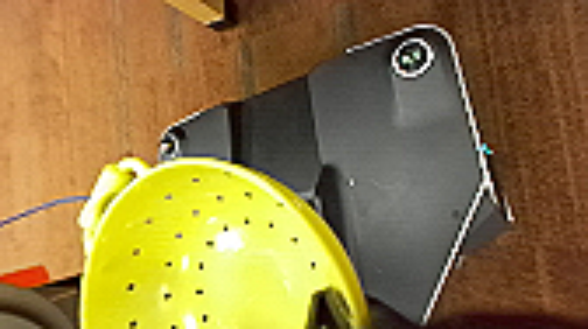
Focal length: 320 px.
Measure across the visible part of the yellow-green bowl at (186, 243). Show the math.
True size ≈ 10.9 cm
Edges: (85, 243), (337, 243)
Size in the image = 337 - 85 = 252 px
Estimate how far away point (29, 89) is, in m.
1.644
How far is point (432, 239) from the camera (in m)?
0.419
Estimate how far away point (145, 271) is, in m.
0.149
